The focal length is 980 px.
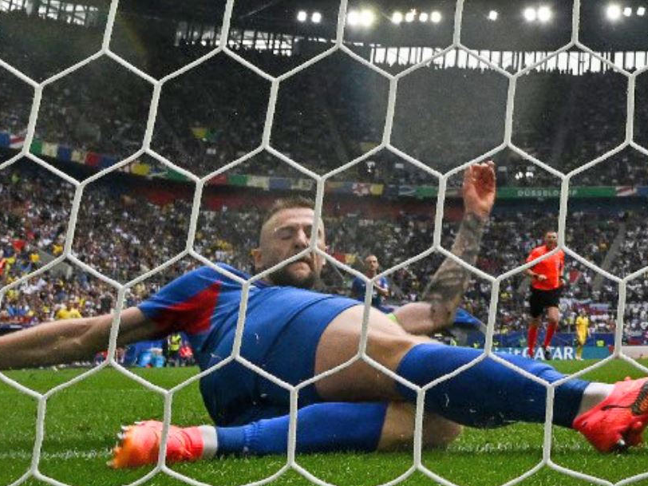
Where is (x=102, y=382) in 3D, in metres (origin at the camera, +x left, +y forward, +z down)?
(1.26, 5.81, 0.79)

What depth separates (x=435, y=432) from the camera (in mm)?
2193

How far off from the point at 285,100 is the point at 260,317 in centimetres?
979

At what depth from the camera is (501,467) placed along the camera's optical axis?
79.2 inches

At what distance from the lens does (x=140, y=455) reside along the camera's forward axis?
2.06 meters

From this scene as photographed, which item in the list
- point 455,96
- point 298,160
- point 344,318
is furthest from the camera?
point 455,96

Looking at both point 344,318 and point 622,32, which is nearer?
point 344,318

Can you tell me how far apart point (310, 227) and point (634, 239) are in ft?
43.6

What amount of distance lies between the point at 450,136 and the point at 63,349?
12.6 meters

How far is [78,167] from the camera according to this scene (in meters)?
14.2

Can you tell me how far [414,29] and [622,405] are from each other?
427cm

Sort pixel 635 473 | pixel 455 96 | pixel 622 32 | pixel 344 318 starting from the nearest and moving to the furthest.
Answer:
1. pixel 635 473
2. pixel 344 318
3. pixel 622 32
4. pixel 455 96

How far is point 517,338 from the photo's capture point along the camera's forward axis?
12352 millimetres

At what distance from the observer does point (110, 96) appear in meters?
16.2

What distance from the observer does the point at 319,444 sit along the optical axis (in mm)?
2123

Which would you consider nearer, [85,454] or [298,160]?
[85,454]

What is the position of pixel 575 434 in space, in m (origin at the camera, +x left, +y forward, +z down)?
(-0.61, 2.34, 0.46)

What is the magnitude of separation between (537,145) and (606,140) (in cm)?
128

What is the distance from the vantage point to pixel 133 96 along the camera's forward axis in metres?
15.0

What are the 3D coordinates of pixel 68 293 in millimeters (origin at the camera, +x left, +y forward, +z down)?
(2315, 9197, 444)

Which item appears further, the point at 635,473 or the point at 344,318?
the point at 344,318

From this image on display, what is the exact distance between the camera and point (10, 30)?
16.0 metres

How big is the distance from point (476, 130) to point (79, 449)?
1279cm
